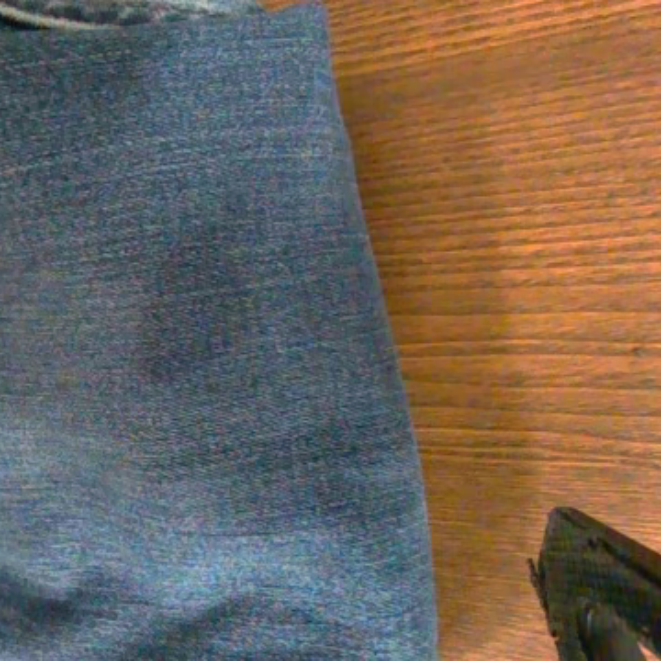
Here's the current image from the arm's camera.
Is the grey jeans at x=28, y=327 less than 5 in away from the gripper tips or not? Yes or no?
Yes.

